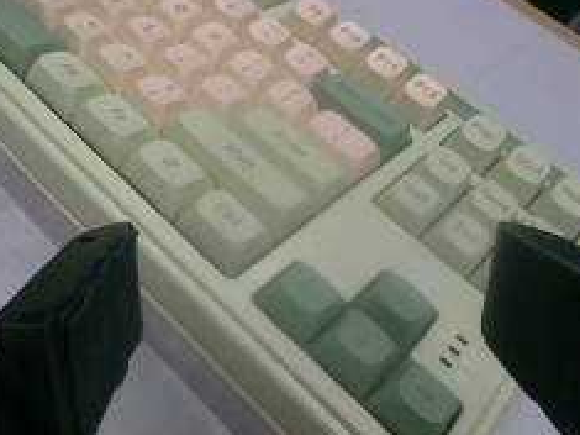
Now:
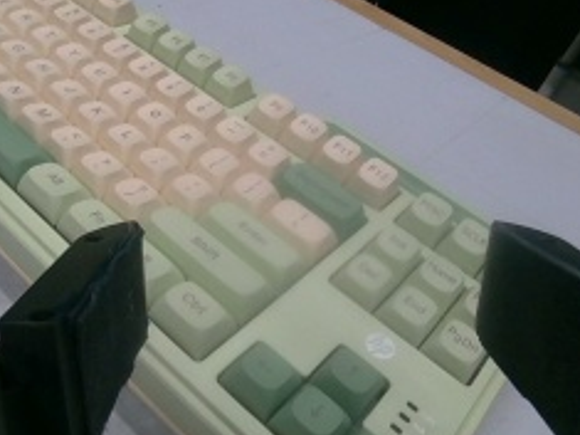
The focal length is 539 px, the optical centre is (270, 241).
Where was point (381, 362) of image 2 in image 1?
[429, 291]
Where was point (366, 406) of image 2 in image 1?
[415, 337]
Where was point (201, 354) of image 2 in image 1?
[235, 270]
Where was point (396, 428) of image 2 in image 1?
[445, 362]
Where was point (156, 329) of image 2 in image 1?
[184, 242]
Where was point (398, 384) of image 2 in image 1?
[447, 315]
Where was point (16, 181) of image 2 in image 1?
[24, 70]
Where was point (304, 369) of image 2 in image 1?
[347, 293]
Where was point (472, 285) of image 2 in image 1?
[524, 218]
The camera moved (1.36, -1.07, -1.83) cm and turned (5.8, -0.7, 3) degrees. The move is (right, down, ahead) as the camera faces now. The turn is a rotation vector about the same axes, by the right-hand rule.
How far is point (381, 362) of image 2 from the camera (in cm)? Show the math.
Match in image 1: (429, 291)
Lens distortion: small
Corrected for the turn = (429, 291) rotated by (-5.8, 0.7, -3) degrees = (442, 338)
Disparity in x = 442 - 381 = 61 px
Pixels from centre = 442 - 270 = 172 px
Depth = (focal length * move right - pixels from centre * move ahead) / disparity = (539 * 1.36 - 172 * (-1.83)) / 61 = (733.04 - (-314.76)) / 61 = 1047.8 / 61 = 17.2 cm
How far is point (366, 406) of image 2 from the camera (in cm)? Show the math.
Match in image 1: (415, 337)
Lens distortion: small
Corrected for the turn = (415, 337) rotated by (-5.8, 0.7, -3) degrees = (432, 387)
Disparity in x = 432 - 366 = 66 px
Pixels from centre = 432 - 270 = 162 px
Depth = (focal length * move right - pixels from centre * move ahead) / disparity = (539 * 1.36 - 162 * (-1.83)) / 66 = (733.04 - (-296.46)) / 66 = 1029.5 / 66 = 15.6 cm
